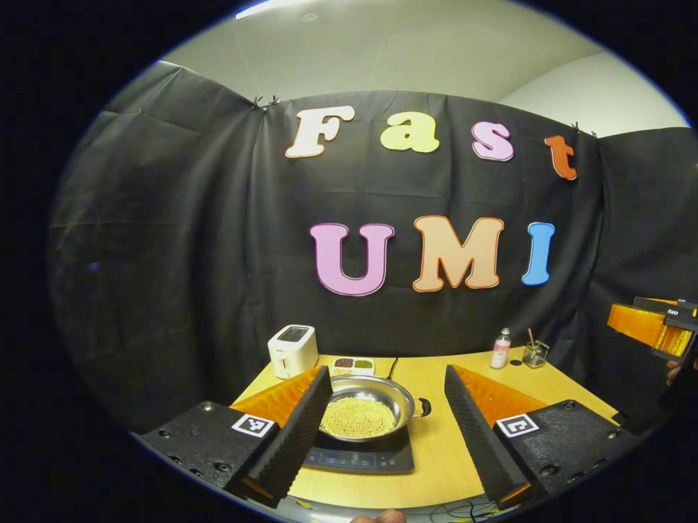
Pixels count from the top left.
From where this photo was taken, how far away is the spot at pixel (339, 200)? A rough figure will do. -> 33 in
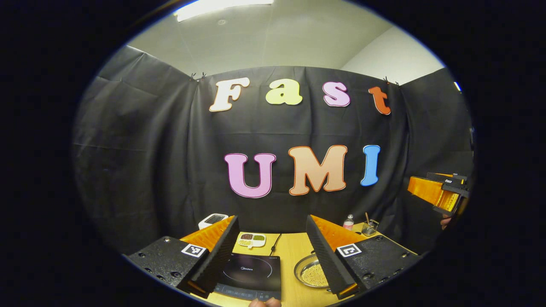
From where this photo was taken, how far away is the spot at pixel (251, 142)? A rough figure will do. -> 31 in
